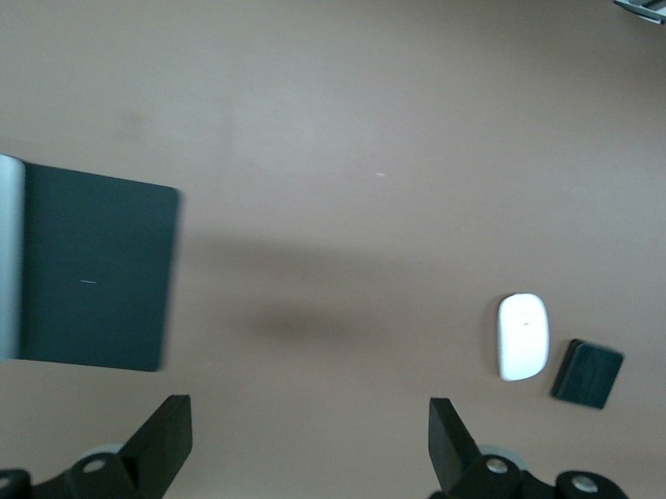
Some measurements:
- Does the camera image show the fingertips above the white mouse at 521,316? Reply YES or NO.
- NO.
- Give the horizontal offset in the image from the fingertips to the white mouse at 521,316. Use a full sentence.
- The lateral offset of the white mouse at 521,316 from the gripper fingertips is 9 inches to the right.
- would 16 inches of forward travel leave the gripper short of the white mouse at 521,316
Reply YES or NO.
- NO
